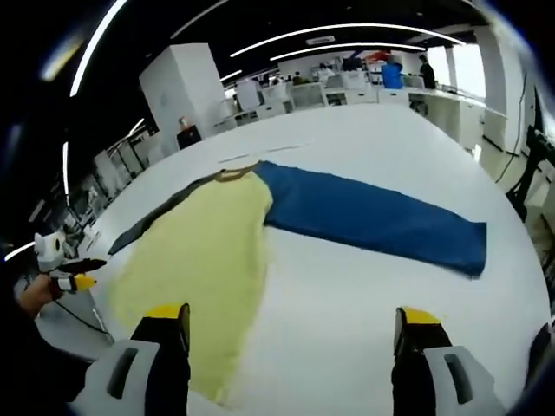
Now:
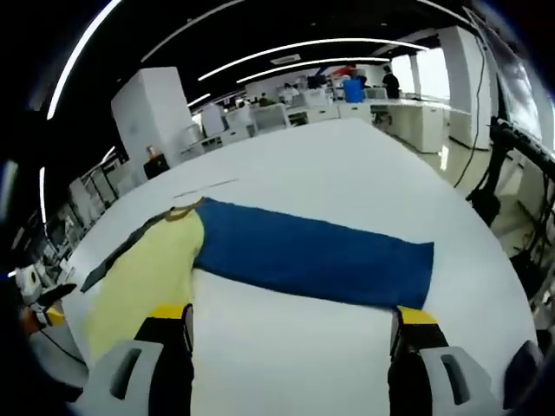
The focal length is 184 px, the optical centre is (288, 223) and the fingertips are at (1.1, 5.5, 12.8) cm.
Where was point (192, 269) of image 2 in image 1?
[263, 226]
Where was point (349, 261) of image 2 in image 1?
[423, 228]
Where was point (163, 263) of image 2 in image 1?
[223, 220]
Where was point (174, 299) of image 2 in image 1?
[242, 257]
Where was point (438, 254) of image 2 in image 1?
[490, 234]
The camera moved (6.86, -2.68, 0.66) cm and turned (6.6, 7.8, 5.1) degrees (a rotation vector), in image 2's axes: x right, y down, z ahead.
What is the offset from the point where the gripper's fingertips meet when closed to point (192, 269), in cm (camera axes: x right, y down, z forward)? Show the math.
Match in image 1: (263, 226)
Lens distortion: too large to triangulate
Estimated depth ~ 23.6 cm
Right of the camera ~ -13.9 cm
Down from the camera ~ 6.7 cm
Offset = (right, down, depth) - fingertips = (-13.9, 6.7, 23.6) - (1.1, 5.5, 12.8) = (-15.0, 1.2, 10.8) cm
Would the fingertips close on that exact spot? no
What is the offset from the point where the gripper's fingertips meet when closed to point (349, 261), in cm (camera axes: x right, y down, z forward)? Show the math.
Match in image 1: (423, 228)
Lens distortion: too large to triangulate
Estimated depth ~ 18.1 cm
Right of the camera ~ 6.3 cm
Down from the camera ~ 4.0 cm
Offset = (right, down, depth) - fingertips = (6.3, 4.0, 18.1) - (1.1, 5.5, 12.8) = (5.2, -1.5, 5.3) cm
Would the fingertips close on that exact spot? no
